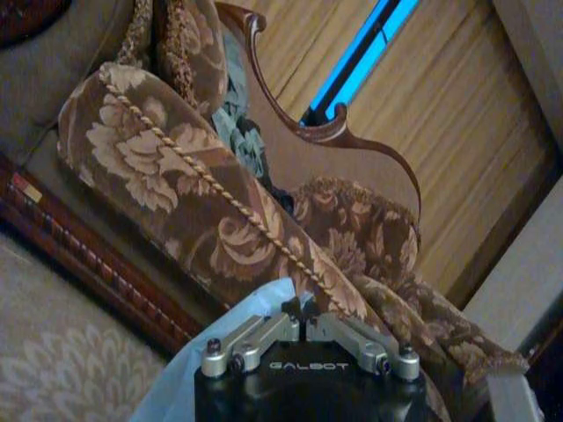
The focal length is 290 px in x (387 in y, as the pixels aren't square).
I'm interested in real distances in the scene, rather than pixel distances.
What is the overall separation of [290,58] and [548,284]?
2.297m

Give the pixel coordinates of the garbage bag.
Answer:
(186, 374)

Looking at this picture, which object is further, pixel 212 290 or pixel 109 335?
pixel 109 335

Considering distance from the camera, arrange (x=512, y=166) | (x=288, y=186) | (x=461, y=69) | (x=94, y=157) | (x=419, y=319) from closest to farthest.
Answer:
(x=94, y=157), (x=419, y=319), (x=288, y=186), (x=461, y=69), (x=512, y=166)

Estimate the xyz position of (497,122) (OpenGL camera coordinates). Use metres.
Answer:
(1.929, 0.626, -2.570)

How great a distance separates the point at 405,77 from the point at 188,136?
2169 millimetres

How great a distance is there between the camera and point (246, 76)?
1.455m

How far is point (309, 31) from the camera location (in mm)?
2027

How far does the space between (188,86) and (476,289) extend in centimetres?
331.0

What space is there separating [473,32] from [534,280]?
156.9 cm

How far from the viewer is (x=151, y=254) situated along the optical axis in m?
0.681

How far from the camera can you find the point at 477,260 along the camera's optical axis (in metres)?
2.912

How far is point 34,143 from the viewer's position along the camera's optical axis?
58.8cm

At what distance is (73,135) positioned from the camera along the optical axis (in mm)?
534

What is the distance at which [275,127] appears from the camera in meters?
1.547

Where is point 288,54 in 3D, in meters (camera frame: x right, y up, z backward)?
(0.030, 0.855, -2.038)

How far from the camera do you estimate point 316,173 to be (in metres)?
1.614

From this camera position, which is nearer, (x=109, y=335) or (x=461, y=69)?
(x=109, y=335)
